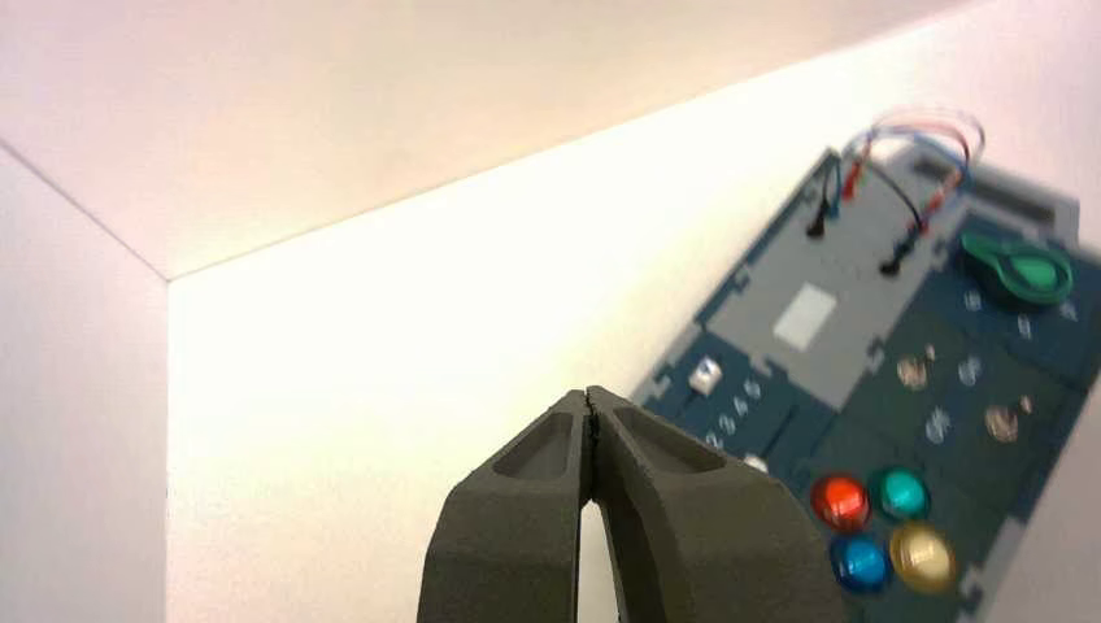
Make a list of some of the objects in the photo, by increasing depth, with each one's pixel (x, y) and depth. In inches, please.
- yellow button: [921, 557], 11.7 in
- blue button: [861, 565], 11.8 in
- green button: [903, 495], 12.3 in
- red button: [840, 501], 12.4 in
- green button: [1036, 271], 14.0 in
- black cable: [892, 266], 15.3 in

